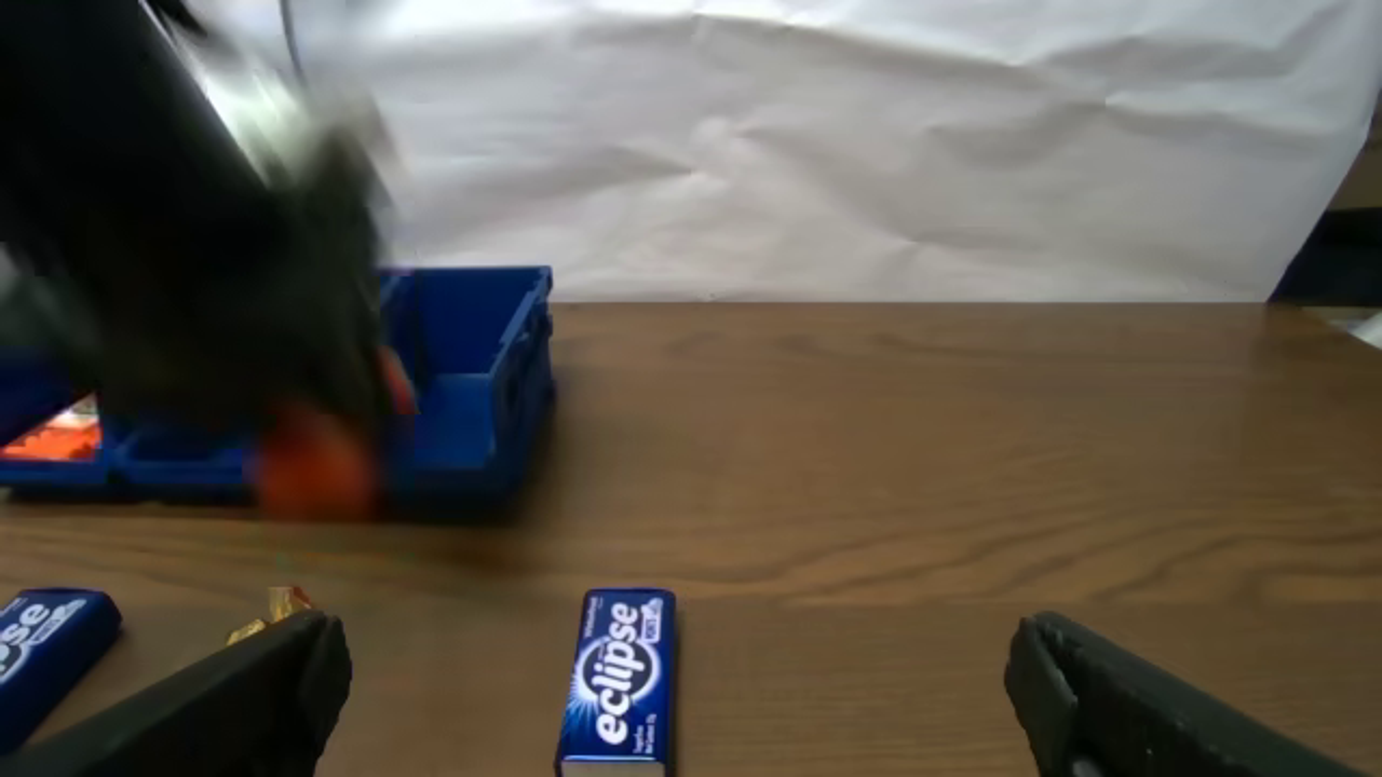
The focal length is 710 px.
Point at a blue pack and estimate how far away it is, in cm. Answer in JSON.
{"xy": [616, 724], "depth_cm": 24.4}
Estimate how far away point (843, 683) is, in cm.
28.7
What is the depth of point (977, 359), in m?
0.529
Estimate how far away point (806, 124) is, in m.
0.538
